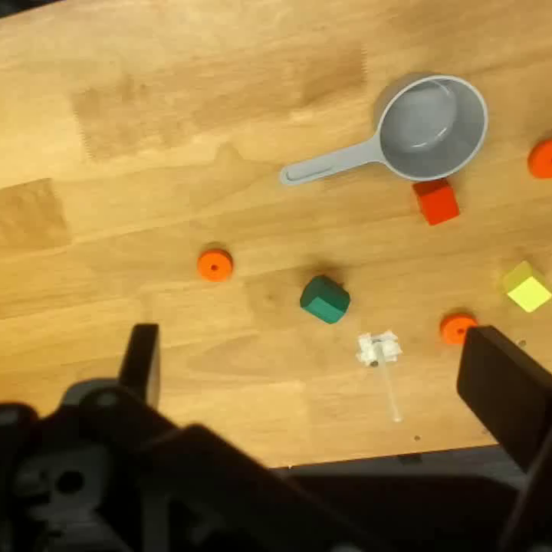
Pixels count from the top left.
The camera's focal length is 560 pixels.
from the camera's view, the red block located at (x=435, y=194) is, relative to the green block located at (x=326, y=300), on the right.
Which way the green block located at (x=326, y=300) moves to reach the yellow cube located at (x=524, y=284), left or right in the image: right.
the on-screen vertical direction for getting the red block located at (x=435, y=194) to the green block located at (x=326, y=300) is down
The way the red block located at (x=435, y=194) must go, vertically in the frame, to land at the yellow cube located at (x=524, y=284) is down.
